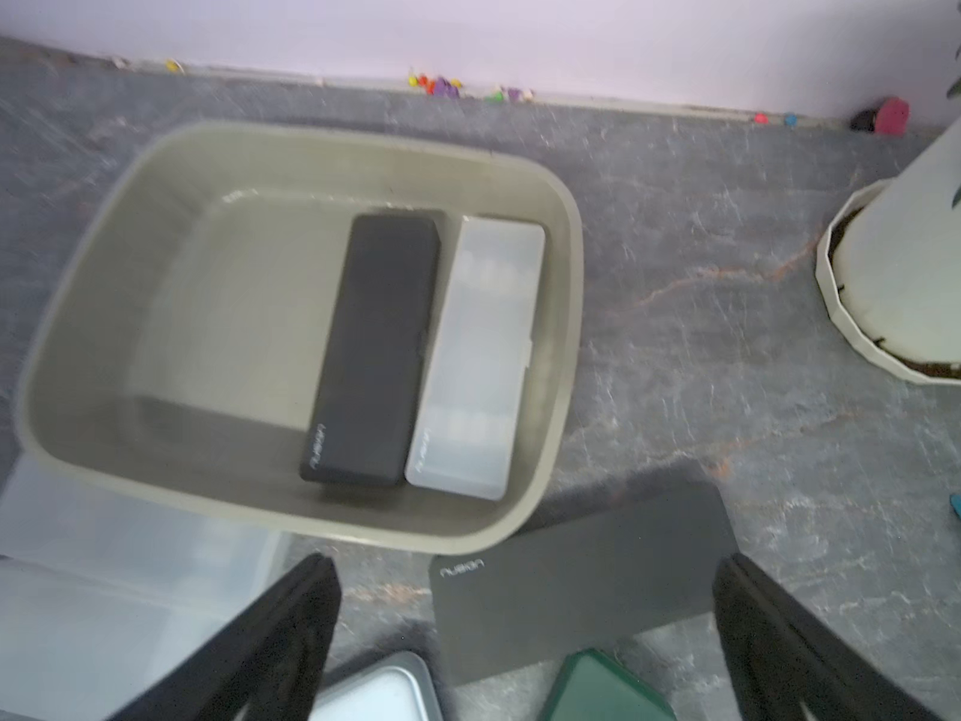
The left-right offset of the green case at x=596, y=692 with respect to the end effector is four centimetres to the right.
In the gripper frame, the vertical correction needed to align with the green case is nineteen centimetres down.
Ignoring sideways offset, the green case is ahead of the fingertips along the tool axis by seven centimetres.
